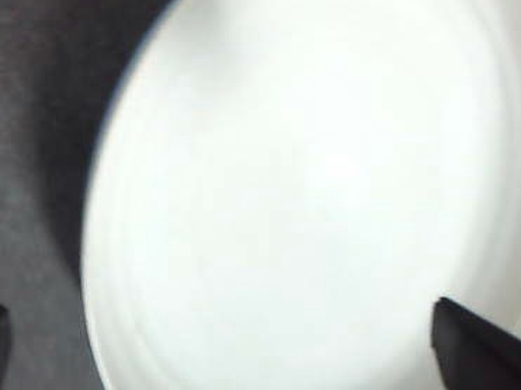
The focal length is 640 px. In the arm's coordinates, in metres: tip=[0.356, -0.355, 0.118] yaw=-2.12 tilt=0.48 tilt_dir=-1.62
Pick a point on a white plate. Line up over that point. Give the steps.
White plate: at (340, 148)
Spot straight below the gripper: (123, 235)
Error right in the image ≈ 0.082 m
Error up in the image ≈ 0.022 m
Image right, in the arm's axes = (cos(yaw), sin(yaw)) = (cos(-2.12), sin(-2.12)) = (-0.522, -0.853)
Image up, in the arm's axes = (-sin(yaw), cos(yaw)) = (0.853, -0.522)
Move = error right × image right + error up × image up = 0.082 × (-0.522, -0.853) + 0.022 × (0.853, -0.522) = (-0.024, -0.081) m
New position = tip + move = (0.356, -0.355) + (-0.024, -0.081) = (0.332, -0.436) m
Length of the move = √((-0.024)² + (-0.081)²) = 0.084 m
Lined up to begin with (within 0.02 m)? 0.084 ≥ 0.02, so no
